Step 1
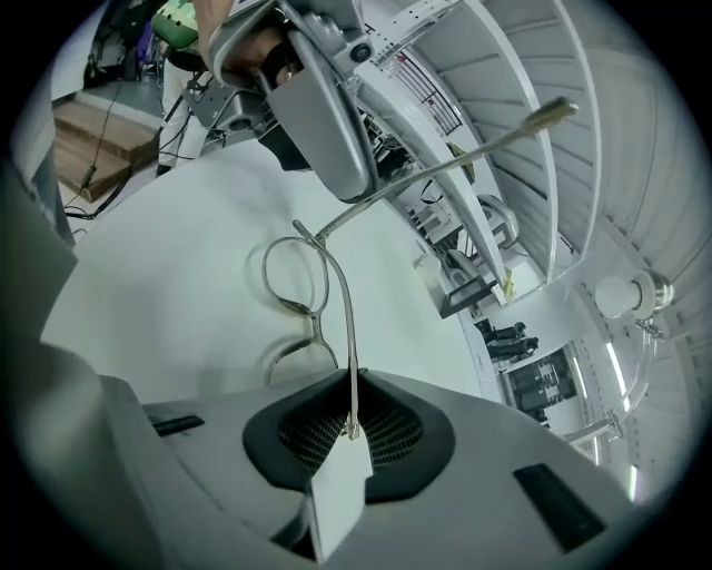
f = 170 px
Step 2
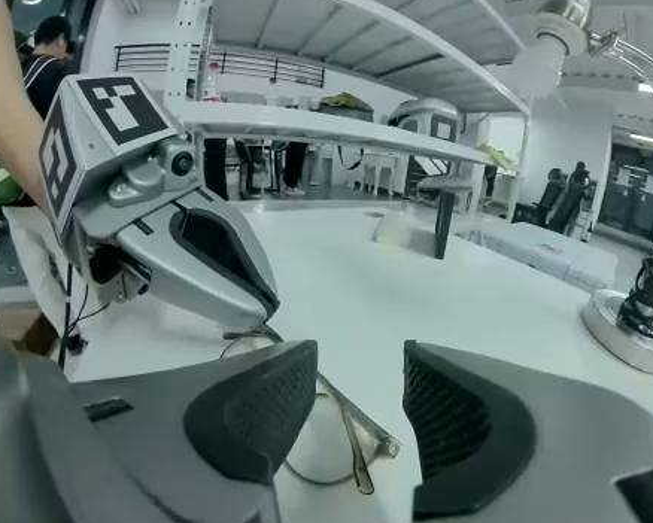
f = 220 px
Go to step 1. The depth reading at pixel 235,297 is 9.1 cm.
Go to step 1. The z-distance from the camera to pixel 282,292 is 11.6 cm.
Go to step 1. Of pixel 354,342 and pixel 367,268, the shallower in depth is pixel 354,342.
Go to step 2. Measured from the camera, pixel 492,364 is 7.1 cm away.
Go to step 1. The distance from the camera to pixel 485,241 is 67.4 cm.
